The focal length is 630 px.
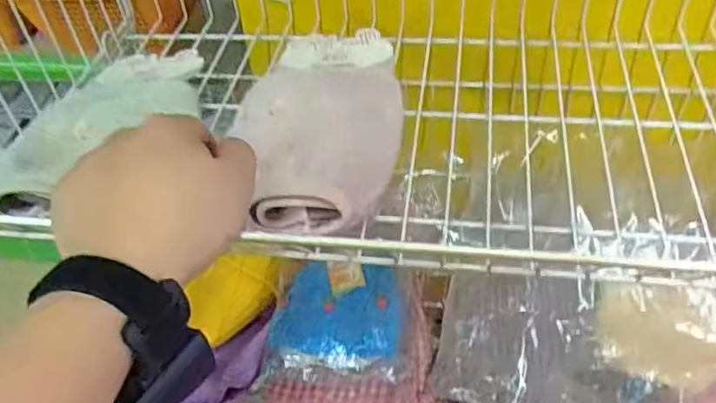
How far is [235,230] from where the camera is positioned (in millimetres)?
322

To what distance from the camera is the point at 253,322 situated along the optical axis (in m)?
0.75

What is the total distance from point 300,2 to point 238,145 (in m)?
0.40

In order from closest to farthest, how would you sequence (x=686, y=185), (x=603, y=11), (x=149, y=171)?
1. (x=149, y=171)
2. (x=603, y=11)
3. (x=686, y=185)

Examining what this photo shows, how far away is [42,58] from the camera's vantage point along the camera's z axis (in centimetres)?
117.0

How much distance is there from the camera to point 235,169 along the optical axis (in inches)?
13.18

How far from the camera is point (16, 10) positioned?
3.585 ft

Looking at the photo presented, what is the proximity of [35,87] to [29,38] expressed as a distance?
0.354 ft

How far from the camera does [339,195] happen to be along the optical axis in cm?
45.2

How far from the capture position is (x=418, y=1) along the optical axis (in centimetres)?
67.5

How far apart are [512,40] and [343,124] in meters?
0.26

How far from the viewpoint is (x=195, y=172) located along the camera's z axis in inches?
12.44

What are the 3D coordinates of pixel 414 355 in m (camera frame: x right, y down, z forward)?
(0.062, 0.169, 0.690)

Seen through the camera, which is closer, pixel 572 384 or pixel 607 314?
pixel 572 384

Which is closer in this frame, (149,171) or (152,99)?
(149,171)

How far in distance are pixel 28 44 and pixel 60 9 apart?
9.1 centimetres

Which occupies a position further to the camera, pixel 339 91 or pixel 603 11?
pixel 603 11

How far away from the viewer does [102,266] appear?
0.27 metres

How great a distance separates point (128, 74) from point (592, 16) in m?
0.49

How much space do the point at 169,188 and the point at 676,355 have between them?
0.57 metres

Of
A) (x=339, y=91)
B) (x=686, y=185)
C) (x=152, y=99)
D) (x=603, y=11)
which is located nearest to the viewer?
(x=339, y=91)

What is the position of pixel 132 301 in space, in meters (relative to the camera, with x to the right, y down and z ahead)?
(-0.095, 0.042, 0.266)

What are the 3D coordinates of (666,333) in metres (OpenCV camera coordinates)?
(0.324, 0.138, 0.660)
